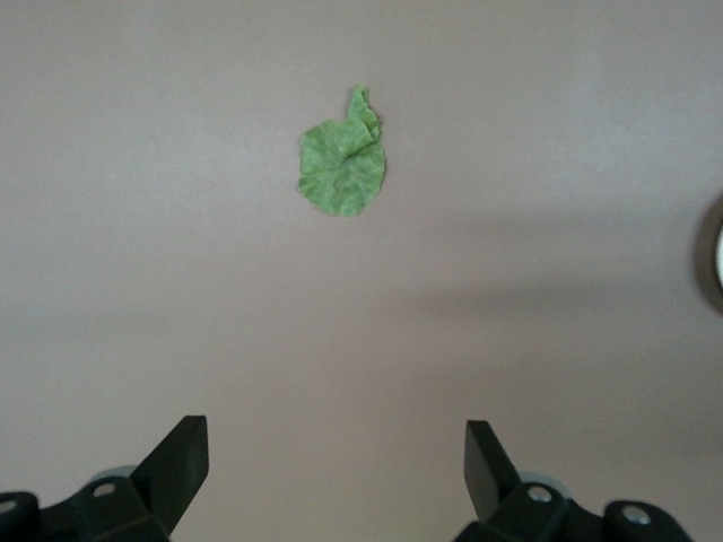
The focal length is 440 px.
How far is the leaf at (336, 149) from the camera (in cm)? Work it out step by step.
Real size ~ 9.9 cm
Edge pixels: (301, 147), (383, 153)
Size in the image = sqrt((383 - 301)**2 + (153 - 147)**2) = 82 px
Depth = focal length * real size / size in the image = 440 * 9.9 / 82 = 53.1 cm
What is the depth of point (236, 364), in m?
0.581
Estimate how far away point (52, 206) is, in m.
0.549
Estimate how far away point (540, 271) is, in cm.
54.9
